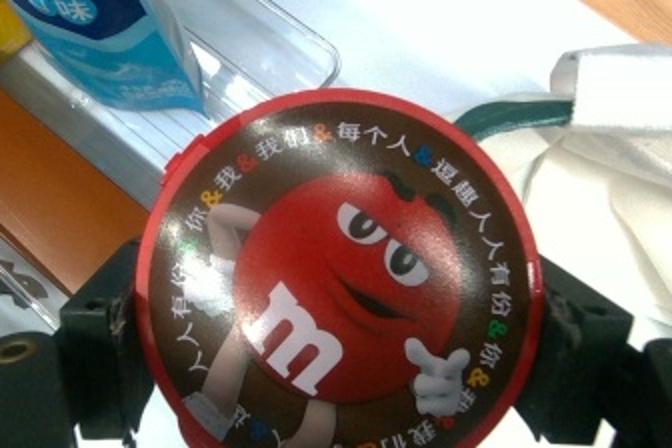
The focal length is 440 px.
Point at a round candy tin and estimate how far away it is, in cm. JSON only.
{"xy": [339, 279], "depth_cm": 7.8}
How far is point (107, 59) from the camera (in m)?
0.187
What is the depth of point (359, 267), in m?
0.078
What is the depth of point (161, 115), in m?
0.257
